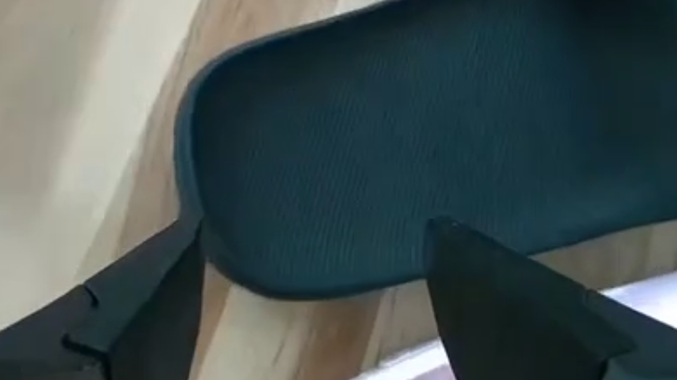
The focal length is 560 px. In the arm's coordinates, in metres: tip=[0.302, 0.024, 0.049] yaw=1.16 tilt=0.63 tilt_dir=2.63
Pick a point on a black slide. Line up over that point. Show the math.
Black slide: pixel (479, 110)
Spot straight below the gripper: (299, 264)
Error right in the image ≈ 0.054 m
Error up in the image ≈ 0.044 m
Image right, in the arm's axes = (cos(yaw), sin(yaw)) = (cos(1.16), sin(1.16)) = (0.399, 0.917)
Image up, in the arm's axes = (-sin(yaw), cos(yaw)) = (-0.917, 0.399)
Move = error right * image right + error up * image up = 0.054 * (0.399, 0.917) + 0.044 * (-0.917, 0.399) = (-0.019, 0.067) m
New position = tip + move = (0.302, 0.024) + (-0.019, 0.067) = (0.283, 0.091) m
Distance to move = sqrt((-0.019)^2 + 0.067^2) = 0.070 m
Lined up to begin with (within 0.02 m)? 0.070 >= 0.02, so no
